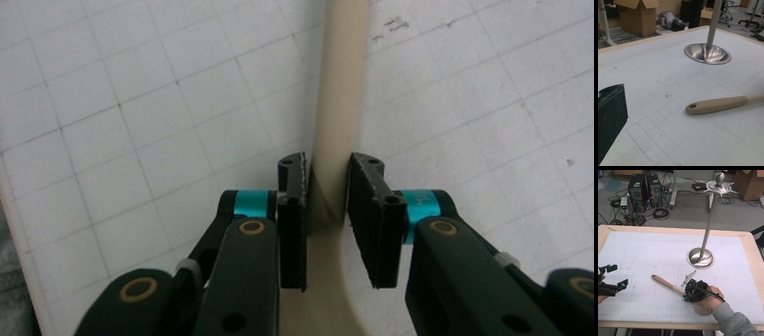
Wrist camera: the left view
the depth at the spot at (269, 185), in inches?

I'd estimate 4.4 in.

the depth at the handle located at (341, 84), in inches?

I'd estimate 3.9 in.

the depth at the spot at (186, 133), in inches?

I'd estimate 4.5 in.

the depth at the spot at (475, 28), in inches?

I'd estimate 4.7 in.

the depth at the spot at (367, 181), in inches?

I'd estimate 3.1 in.

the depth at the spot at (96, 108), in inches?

I'd estimate 4.5 in.

